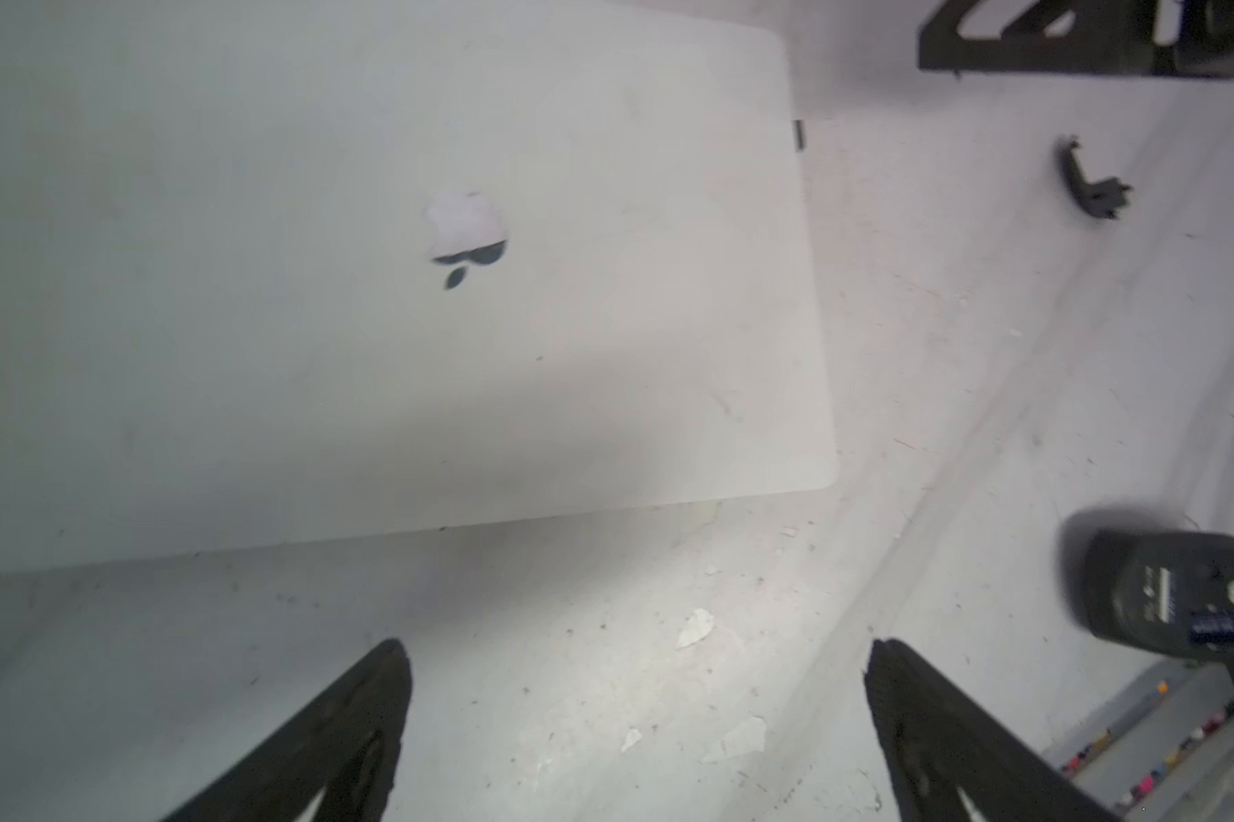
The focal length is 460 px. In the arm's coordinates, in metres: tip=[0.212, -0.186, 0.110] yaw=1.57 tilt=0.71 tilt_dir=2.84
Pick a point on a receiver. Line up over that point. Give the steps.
Receiver: pixel (798, 136)
Going straight down, the gripper lands at: (592, 592)
Gap right in the image: about 0.102 m
Gap up in the image: about 0.205 m
Image right, in the arm's axes = (cos(yaw), sin(yaw)) = (cos(1.57), sin(1.57)) = (0.001, 1.000)
Image up, in the arm's axes = (-sin(yaw), cos(yaw)) = (-1.000, 0.001)
Move = gap right * image right + gap up * image up = 0.102 * (0.001, 1.000) + 0.205 * (-1.000, 0.001) = (-0.205, 0.102) m
Goal = tip + move = (0.212, -0.186) + (-0.205, 0.102) = (0.007, -0.084) m
Length of the move = sqrt((-0.205)^2 + 0.102^2) = 0.229 m
Lined up already (within 0.02 m)? 0.229 >= 0.02, so no
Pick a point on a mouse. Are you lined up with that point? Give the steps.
Mouse: pixel (1169, 590)
Going straight down, the gripper lands at: (592, 592)
Gap right in the image: about 0.275 m
Gap up in the image: about -0.009 m
Image right, in the arm's axes = (cos(yaw), sin(yaw)) = (cos(1.57), sin(1.57)) = (0.001, 1.000)
Image up, in the arm's axes = (-sin(yaw), cos(yaw)) = (-1.000, 0.001)
Move = gap right * image right + gap up * image up = 0.275 * (0.001, 1.000) + (-0.009) * (-1.000, 0.001) = (0.009, 0.275) m
Goal = tip + move = (0.212, -0.186) + (0.009, 0.275) = (0.221, 0.089) m
Length of the move = sqrt(0.009^2 + 0.275^2) = 0.275 m
Lined up (within 0.02 m)? 0.275 >= 0.02, so no
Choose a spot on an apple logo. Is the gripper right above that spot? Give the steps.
Apple logo: pixel (467, 234)
Going straight down, the gripper lands at: (592, 592)
Gap right in the image: about -0.053 m
Gap up in the image: about 0.128 m
Image right, in the arm's axes = (cos(yaw), sin(yaw)) = (cos(1.57), sin(1.57)) = (0.001, 1.000)
Image up, in the arm's axes = (-sin(yaw), cos(yaw)) = (-1.000, 0.001)
Move = gap right * image right + gap up * image up = -0.053 * (0.001, 1.000) + 0.128 * (-1.000, 0.001) = (-0.128, -0.053) m
Goal = tip + move = (0.212, -0.186) + (-0.128, -0.053) = (0.084, -0.239) m
Length of the move = sqrt((-0.128)^2 + (-0.053)^2) = 0.139 m
Lined up (within 0.02 m)? 0.139 >= 0.02, so no
